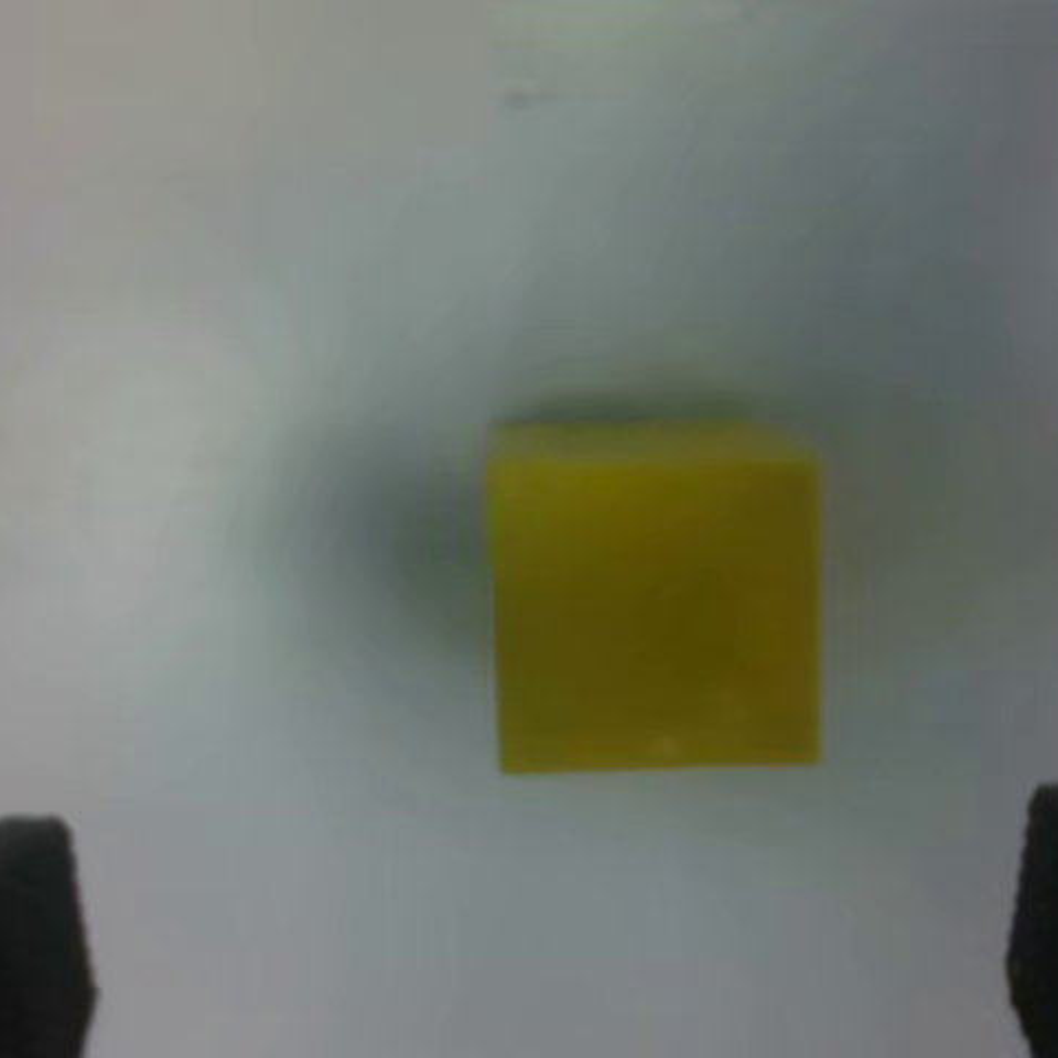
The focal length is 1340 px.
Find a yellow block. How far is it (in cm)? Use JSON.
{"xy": [655, 549], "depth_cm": 15.7}
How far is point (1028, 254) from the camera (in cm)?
18.6
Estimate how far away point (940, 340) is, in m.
0.19
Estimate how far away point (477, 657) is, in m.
0.19
